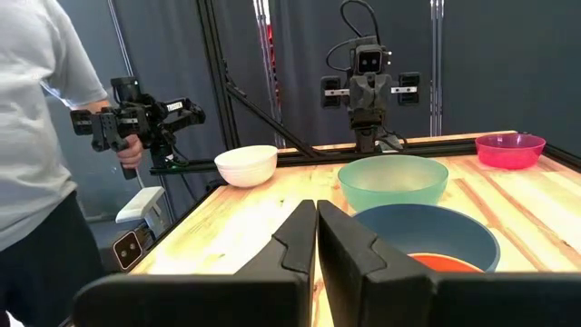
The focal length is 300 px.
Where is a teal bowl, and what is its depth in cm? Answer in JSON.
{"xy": [384, 180], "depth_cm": 55.0}
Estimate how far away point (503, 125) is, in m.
1.461
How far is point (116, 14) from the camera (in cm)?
167.0
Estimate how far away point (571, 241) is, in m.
0.362
